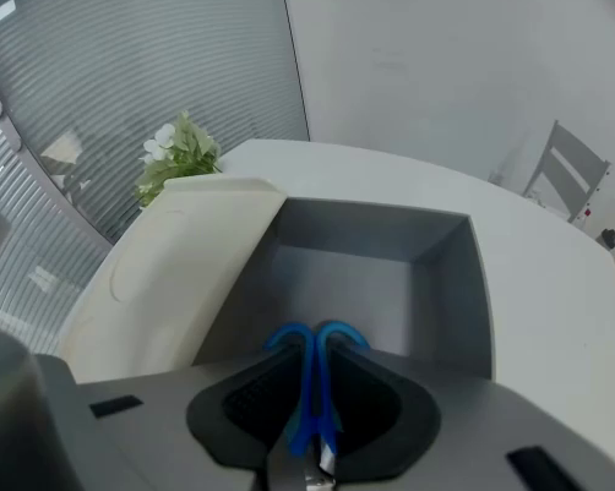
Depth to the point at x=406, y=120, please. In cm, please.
About 77.0 cm.

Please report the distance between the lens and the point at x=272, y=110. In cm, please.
About 76.5 cm.

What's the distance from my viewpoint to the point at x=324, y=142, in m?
About 1.068 m.

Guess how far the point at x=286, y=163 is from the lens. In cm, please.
About 27.8 cm.

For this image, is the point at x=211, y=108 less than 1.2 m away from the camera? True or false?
True.

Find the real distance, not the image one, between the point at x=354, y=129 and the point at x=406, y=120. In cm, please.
About 27.8 cm.

